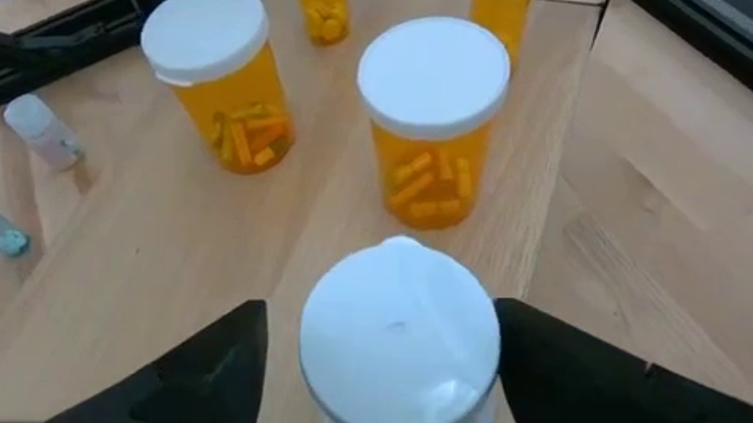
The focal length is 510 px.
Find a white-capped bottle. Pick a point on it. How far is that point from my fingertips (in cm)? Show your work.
Where the fingertips would meet: at (377, 318), depth ≈ 10.9 cm
White-capped bottle: at (398, 358), depth ≈ 9.3 cm
Ahead = object depth − fingertip depth = 9.3 − 10.9 = -1.6 cm
Right of the fingertips ≈ 0.2 cm
Down from the fingertips ≈ 0.5 cm
Total distance = √(ahead² + right² + down²) = √((-1.6)² + 0.2² + 0.5²) = 1.7 cm
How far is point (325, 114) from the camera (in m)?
0.24
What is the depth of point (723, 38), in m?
0.38
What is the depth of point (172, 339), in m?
0.19
